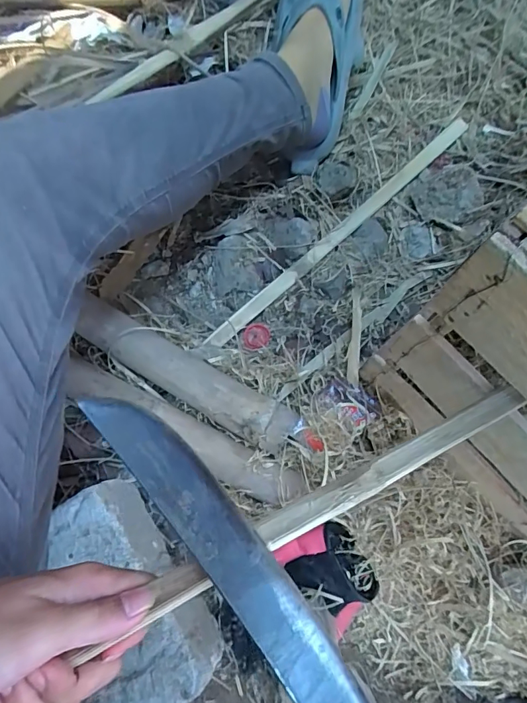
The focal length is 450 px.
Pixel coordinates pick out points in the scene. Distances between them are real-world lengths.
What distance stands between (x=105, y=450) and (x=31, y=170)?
0.310 meters

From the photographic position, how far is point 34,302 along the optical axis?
322 millimetres

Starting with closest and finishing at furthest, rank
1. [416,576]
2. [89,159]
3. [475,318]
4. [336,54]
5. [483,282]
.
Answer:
[483,282] → [475,318] → [89,159] → [416,576] → [336,54]

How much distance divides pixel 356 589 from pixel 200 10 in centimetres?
77.7

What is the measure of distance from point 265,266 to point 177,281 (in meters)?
0.124

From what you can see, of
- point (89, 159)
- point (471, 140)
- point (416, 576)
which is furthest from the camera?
point (471, 140)

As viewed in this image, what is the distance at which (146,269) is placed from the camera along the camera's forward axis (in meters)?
0.617

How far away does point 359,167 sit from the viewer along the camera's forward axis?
2.052 ft

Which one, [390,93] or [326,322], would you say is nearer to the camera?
[326,322]

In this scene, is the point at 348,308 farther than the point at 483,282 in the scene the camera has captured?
Yes

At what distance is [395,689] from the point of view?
1.501 ft

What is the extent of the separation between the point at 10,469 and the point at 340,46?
61.2 centimetres

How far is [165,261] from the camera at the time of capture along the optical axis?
626 mm

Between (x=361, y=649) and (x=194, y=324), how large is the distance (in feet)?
1.364

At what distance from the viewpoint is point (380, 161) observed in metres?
0.639

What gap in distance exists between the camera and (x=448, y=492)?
0.474m

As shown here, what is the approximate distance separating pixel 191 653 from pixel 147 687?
1.68 inches

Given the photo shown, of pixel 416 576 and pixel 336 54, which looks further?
pixel 336 54

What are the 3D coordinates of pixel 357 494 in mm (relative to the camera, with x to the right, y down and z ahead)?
(59, 89, 281)

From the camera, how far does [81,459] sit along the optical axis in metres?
0.500

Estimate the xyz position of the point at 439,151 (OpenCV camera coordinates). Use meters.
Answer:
(0.250, -0.284, 0.639)

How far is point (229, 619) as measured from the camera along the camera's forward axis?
18.57 inches

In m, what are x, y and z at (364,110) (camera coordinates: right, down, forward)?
(0.144, -0.344, 0.642)
